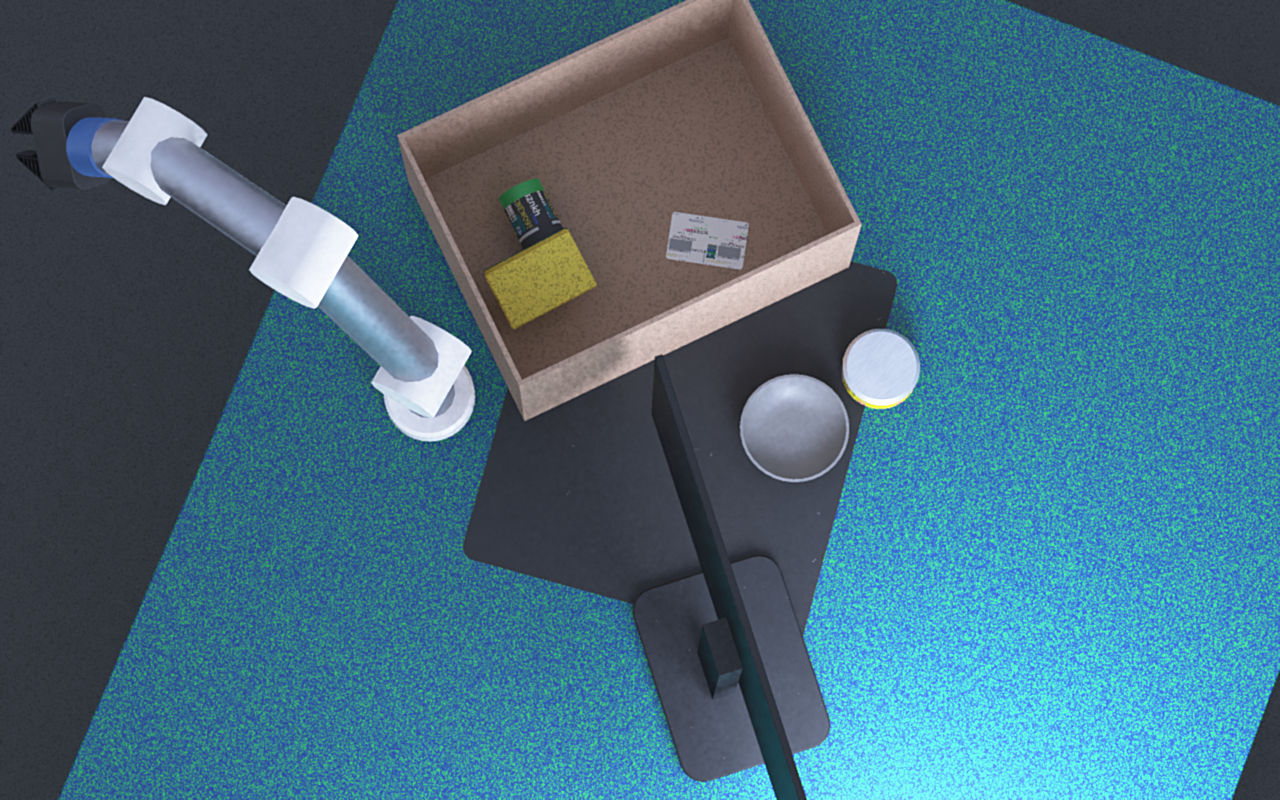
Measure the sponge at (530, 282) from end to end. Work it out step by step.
Real size ≈ 10.3 cm
Endpoints: (497, 300), (581, 256)
Apparent size = √((581 − 497)² + (300 − 256)²) = 95 px
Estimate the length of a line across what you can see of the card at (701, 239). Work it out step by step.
Real size ≈ 8.6 cm
Endpoints: (669, 235), (745, 246)
Apparent size = √((745 − 669)² + (246 − 235)²) = 77 px
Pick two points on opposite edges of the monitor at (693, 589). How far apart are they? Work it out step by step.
Real size ≈ 16.4 cm
Endpoints: (633, 609), (776, 563)
Apparent size = √((776 − 633)² + (609 − 563)²) = 150 px
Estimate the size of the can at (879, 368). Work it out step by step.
Real size ≈ 8.8 cm
Endpoints: (865, 405), (895, 332)
Apparent size = √((895 − 865)² + (405 − 332)²) = 79 px
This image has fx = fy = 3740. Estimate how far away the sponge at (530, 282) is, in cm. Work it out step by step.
Distance = focal length × real size / apparent size = 3740 × 10.3 / 95 = 405.5 cm
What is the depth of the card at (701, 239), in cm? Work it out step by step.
Distance = focal length × real size / apparent size = 3740 × 8.6 / 77 = 417.7 cm
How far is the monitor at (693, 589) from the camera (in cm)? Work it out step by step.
Distance = focal length × real size / apparent size = 3740 × 16.4 / 150 = 408.9 cm
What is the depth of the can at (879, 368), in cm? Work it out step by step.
Distance = focal length × real size / apparent size = 3740 × 8.8 / 79 = 416.6 cm
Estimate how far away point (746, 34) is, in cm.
406.5
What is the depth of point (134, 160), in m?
3.745
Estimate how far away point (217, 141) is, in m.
4.873
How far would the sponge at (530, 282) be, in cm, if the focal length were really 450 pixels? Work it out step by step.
Distance = focal length × real size / apparent size = 450 × 10.3 / 95 = 48.8 cm
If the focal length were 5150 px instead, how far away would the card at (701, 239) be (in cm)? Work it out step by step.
Distance = focal length × real size / apparent size = 5150 × 8.6 / 77 = 575.2 cm
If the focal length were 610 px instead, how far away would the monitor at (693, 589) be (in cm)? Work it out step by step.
Distance = focal length × real size / apparent size = 610 × 16.4 / 150 = 66.7 cm
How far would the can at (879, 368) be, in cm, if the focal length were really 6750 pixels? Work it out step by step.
Distance = focal length × real size / apparent size = 6750 × 8.8 / 79 = 751.9 cm
